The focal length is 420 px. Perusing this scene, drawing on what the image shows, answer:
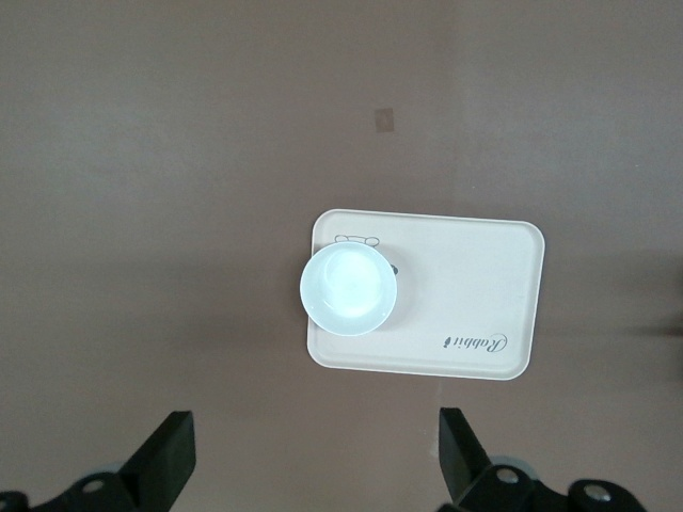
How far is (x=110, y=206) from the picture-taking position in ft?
1.841

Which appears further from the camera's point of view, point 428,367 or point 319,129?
point 428,367

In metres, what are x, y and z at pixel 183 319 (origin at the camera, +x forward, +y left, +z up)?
(0.581, 0.228, -0.083)

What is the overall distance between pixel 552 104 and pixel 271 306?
452mm

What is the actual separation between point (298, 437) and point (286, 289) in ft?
0.726

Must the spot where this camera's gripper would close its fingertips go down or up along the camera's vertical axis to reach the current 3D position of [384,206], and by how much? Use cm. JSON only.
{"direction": "up", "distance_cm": 13.4}

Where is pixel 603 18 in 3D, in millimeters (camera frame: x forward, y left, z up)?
(503, -317, 297)

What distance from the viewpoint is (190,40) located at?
0.525m

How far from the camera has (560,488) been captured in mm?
596

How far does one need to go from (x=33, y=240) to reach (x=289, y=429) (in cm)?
44.9

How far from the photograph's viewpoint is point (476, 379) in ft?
1.894

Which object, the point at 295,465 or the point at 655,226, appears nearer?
the point at 655,226

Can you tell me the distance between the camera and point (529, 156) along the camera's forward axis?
0.531 metres

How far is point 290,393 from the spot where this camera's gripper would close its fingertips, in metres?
0.450

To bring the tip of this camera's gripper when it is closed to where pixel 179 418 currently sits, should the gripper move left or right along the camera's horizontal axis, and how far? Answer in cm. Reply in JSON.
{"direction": "left", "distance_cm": 4.6}

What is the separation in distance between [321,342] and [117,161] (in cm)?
36.9

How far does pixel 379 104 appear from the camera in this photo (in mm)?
528

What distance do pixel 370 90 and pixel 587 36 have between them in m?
0.274

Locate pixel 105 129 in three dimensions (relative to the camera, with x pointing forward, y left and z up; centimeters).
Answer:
(54.6, 31.9, 17.5)

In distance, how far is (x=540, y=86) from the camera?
51.7cm

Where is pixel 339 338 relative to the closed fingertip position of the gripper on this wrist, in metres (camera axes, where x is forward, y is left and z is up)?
(0.411, -0.003, -0.046)

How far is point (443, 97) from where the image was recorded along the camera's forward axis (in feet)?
1.719

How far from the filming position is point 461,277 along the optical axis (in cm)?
55.7

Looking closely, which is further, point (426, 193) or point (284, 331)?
point (284, 331)

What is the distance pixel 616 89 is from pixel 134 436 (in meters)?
0.815
